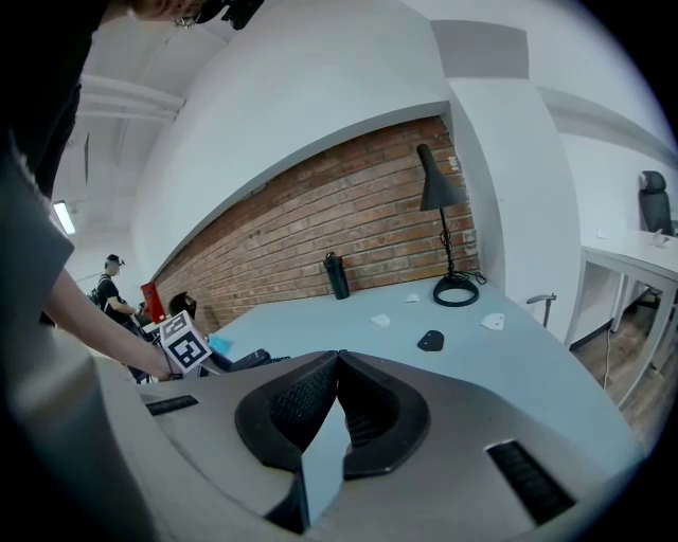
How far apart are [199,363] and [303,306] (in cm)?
54.7

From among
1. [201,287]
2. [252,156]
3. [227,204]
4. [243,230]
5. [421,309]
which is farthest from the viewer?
[201,287]

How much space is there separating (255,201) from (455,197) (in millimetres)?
943

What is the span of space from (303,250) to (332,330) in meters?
0.47

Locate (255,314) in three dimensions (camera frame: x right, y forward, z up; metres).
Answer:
(-0.459, 0.815, -0.239)

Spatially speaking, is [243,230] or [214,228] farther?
[214,228]

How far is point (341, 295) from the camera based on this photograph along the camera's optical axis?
2.308 ft

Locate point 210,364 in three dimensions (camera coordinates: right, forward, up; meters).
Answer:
(-0.240, 0.226, -0.174)

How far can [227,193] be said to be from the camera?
716mm

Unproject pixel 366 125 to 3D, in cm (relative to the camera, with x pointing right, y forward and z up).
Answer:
(10.2, 47.2, 55.0)

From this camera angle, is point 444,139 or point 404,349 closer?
point 404,349

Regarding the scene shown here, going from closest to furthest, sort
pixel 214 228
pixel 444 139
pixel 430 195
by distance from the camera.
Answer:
1. pixel 430 195
2. pixel 444 139
3. pixel 214 228

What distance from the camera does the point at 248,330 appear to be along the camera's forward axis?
622 millimetres

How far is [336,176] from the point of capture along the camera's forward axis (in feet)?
2.15

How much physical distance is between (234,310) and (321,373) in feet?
4.56

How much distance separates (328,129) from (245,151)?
449 mm

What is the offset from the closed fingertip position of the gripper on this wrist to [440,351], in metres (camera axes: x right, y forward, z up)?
(0.208, 0.161, -0.106)

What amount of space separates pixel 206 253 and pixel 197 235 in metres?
0.20

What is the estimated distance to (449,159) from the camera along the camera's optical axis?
0.49 metres

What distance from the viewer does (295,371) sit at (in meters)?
0.07

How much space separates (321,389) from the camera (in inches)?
3.22

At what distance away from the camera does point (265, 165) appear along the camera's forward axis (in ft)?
1.98

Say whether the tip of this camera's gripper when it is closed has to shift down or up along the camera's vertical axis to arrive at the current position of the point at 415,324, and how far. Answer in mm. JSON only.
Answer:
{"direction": "down", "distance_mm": 83}

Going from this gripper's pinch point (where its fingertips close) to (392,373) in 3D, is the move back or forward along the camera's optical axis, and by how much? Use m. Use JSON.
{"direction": "back", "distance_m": 0.034}

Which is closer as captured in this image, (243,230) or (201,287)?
(243,230)

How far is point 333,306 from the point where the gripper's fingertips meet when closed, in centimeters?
56.0

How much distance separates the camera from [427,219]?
59.1 cm
